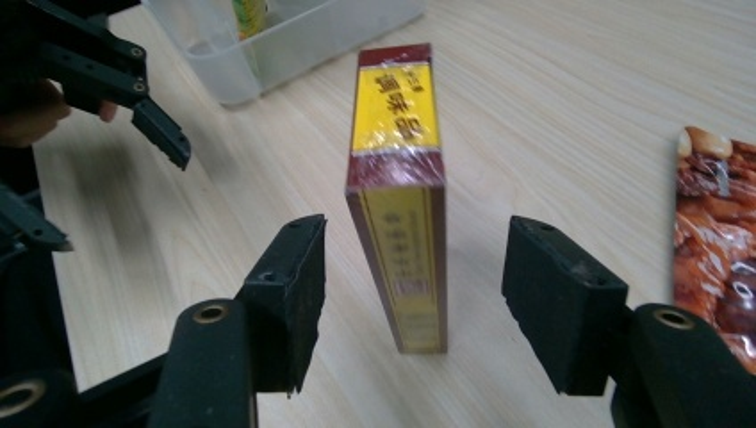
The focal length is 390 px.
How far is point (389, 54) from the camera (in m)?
0.12
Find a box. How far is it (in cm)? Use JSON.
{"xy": [402, 223], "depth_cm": 10.3}
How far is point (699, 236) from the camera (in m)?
0.20
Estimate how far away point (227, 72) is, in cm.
28.0
